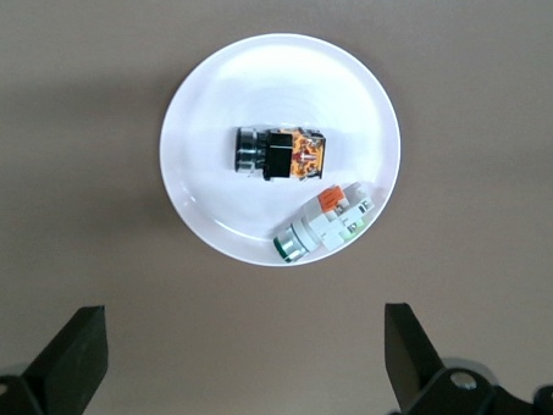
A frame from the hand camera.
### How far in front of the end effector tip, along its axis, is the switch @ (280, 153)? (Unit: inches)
I'd say 7.4 in.

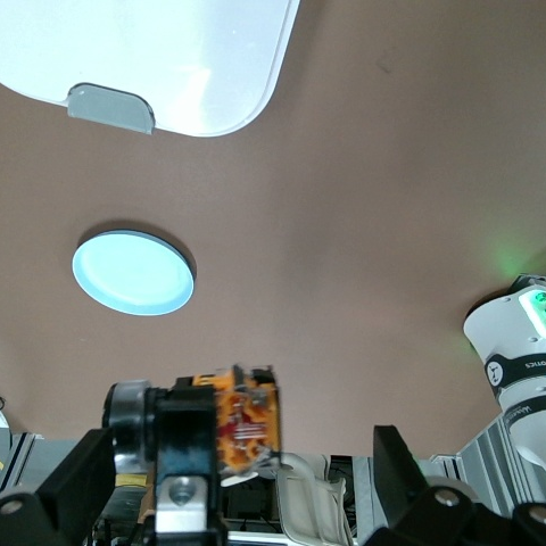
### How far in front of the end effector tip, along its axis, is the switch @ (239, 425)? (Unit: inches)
I'd say 1.0 in.

